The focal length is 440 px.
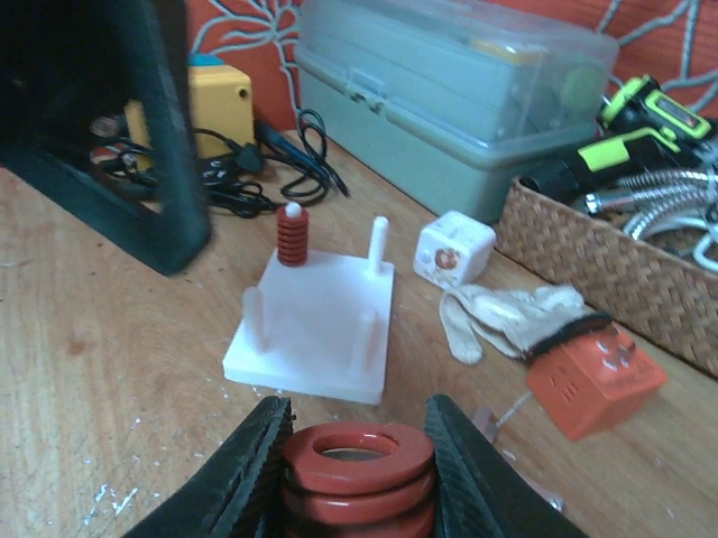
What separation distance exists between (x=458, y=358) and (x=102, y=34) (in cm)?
32.6

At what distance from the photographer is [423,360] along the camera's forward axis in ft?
1.19

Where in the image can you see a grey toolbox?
(449, 91)

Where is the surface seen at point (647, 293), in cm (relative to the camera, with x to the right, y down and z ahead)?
(26.1, 2.4, 38.5)

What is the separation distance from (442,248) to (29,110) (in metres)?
0.34

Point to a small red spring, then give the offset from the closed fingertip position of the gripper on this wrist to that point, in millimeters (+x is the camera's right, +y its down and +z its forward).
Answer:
[293, 235], offset (-57, -61, 300)

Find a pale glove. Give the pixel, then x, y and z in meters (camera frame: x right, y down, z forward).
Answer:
(505, 319), at (0.119, 0.042, 0.346)

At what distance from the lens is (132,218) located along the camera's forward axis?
3.87 inches

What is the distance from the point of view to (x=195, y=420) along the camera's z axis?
0.30 m

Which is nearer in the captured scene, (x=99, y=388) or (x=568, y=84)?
(x=99, y=388)

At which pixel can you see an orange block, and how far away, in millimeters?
(595, 382), 287 millimeters

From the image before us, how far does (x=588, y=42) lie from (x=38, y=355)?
588mm

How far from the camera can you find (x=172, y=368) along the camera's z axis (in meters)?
0.33

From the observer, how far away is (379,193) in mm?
581

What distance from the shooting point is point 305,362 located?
33.0cm

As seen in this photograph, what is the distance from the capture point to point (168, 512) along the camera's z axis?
0.174 feet

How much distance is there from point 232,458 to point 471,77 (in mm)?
464

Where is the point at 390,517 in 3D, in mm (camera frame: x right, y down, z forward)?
(6, 41, 70)

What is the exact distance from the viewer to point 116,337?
345 mm

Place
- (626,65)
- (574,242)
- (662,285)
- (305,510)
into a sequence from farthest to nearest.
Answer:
(626,65) → (574,242) → (662,285) → (305,510)

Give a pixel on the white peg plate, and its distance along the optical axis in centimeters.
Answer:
(320, 325), 36.3 centimeters

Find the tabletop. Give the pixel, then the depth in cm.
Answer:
(102, 337), 34.4 cm

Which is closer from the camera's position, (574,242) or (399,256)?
(574,242)
